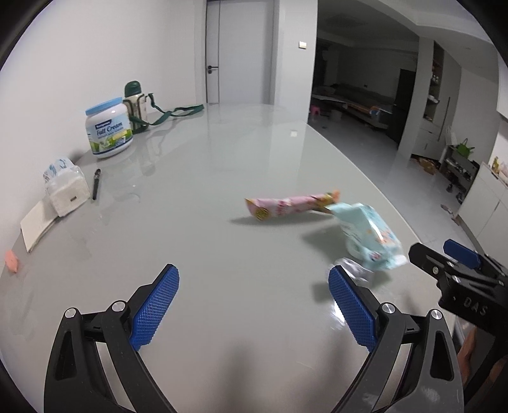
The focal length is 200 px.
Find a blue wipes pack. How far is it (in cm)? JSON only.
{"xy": [371, 241], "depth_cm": 18.2}
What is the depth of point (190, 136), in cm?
51.5
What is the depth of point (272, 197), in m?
0.305
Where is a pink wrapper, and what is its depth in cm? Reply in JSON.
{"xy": [263, 208], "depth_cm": 24.8}
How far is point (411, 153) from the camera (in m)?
2.491
